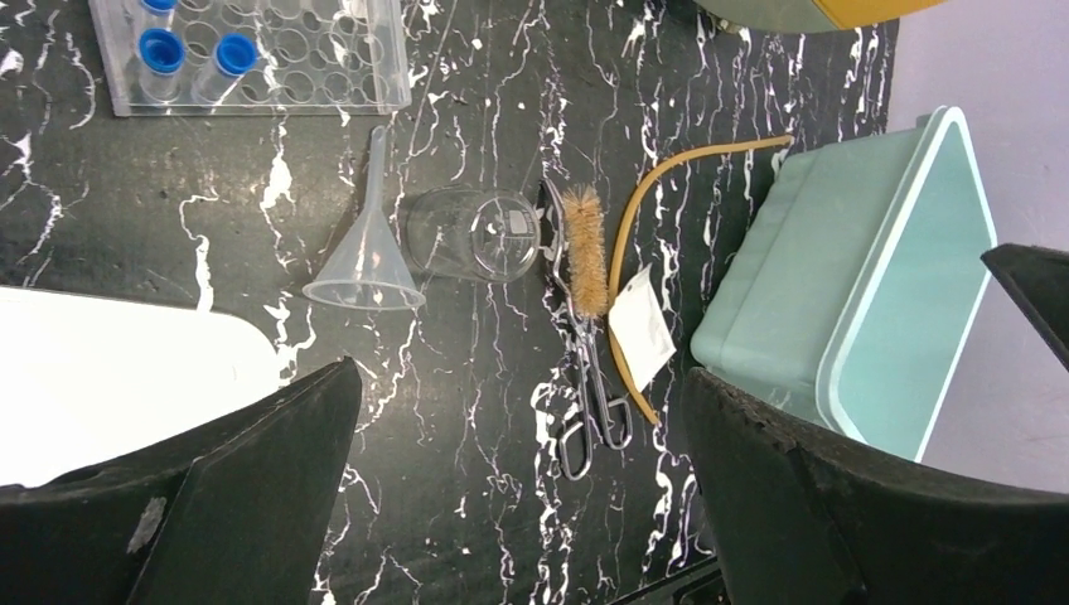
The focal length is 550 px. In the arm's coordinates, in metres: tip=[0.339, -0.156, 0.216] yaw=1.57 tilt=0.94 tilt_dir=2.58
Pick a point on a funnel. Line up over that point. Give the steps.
Funnel: pixel (366, 277)
Going straight down, the gripper lands at: (312, 303)
Error right in the image ≈ 0.016 m
Error up in the image ≈ 0.016 m
Image right, in the arm's axes = (cos(yaw), sin(yaw)) = (cos(1.57), sin(1.57)) = (0.001, 1.000)
Image up, in the arm's axes = (-sin(yaw), cos(yaw)) = (-1.000, 0.001)
Move = error right * image right + error up * image up = 0.016 * (0.001, 1.000) + 0.016 * (-1.000, 0.001) = (-0.016, 0.016) m
Goal = tip + move = (0.339, -0.156) + (-0.016, 0.016) = (0.323, -0.140) m
Length of the move = sqrt((-0.016)^2 + 0.016^2) = 0.023 m
Lined up before the move (within 0.02 m)? 0.023 >= 0.02, so no
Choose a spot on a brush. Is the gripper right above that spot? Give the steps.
Brush: pixel (588, 277)
Going straight down, the gripper lands at: (312, 303)
Error right in the image ≈ 0.179 m
Error up in the image ≈ 0.009 m
Image right, in the arm's axes = (cos(yaw), sin(yaw)) = (cos(1.57), sin(1.57)) = (0.001, 1.000)
Image up, in the arm's axes = (-sin(yaw), cos(yaw)) = (-1.000, 0.001)
Move = error right * image right + error up * image up = 0.179 * (0.001, 1.000) + 0.009 * (-1.000, 0.001) = (-0.009, 0.179) m
Goal = tip + move = (0.339, -0.156) + (-0.009, 0.179) = (0.330, 0.023) m
Length of the move = sqrt((-0.009)^2 + 0.179^2) = 0.179 m
Lined up (within 0.02 m)? 0.179 >= 0.02, so no
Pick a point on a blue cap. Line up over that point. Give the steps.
Blue cap: pixel (161, 47)
Going straight down, the gripper lands at: (312, 303)
Error right in the image ≈ -0.069 m
Error up in the image ≈ 0.103 m
Image right, in the arm's axes = (cos(yaw), sin(yaw)) = (cos(1.57), sin(1.57)) = (0.001, 1.000)
Image up, in the arm's axes = (-sin(yaw), cos(yaw)) = (-1.000, 0.001)
Move = error right * image right + error up * image up = -0.069 * (0.001, 1.000) + 0.103 * (-1.000, 0.001) = (-0.103, -0.069) m
Goal = tip + move = (0.339, -0.156) + (-0.103, -0.069) = (0.236, -0.225) m
Length of the move = sqrt((-0.103)^2 + (-0.069)^2) = 0.124 m
Lined up before the move (within 0.02 m)? 0.124 >= 0.02, so no
